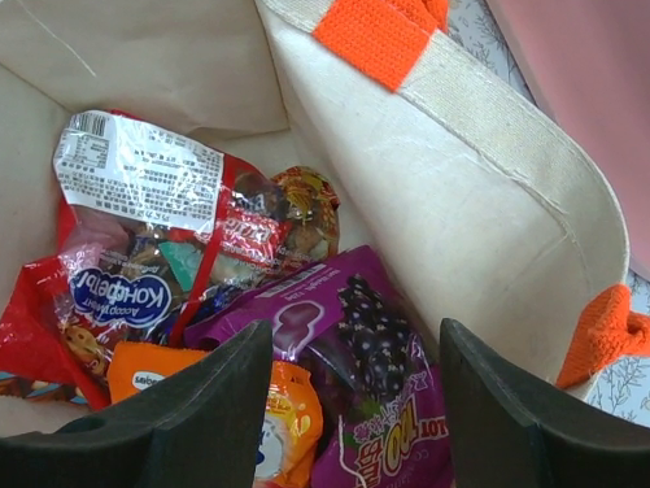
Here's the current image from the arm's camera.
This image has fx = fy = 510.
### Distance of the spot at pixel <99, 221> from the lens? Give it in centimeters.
30.3

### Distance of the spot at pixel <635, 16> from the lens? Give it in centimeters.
42.9

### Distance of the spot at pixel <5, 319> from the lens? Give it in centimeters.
26.5

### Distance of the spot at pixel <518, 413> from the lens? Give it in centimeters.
7.7

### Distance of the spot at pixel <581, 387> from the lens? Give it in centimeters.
16.1

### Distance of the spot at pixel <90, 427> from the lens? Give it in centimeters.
7.4

